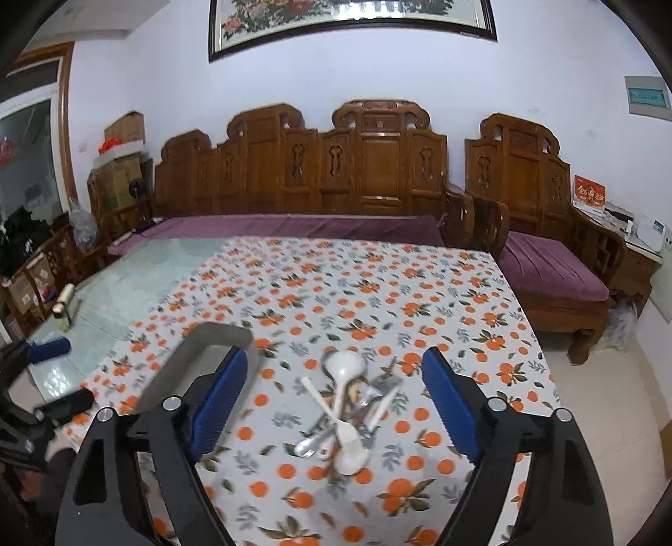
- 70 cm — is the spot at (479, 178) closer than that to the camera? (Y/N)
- N
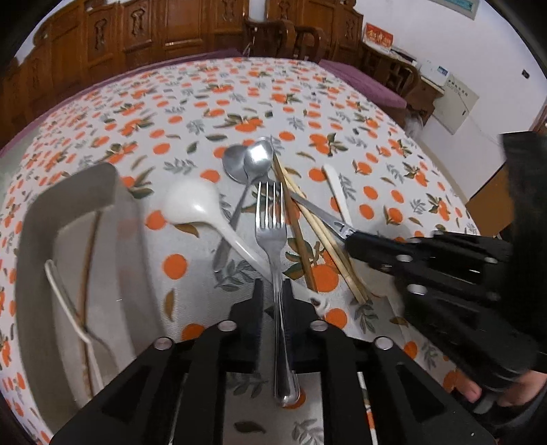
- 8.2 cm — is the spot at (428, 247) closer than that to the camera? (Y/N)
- N
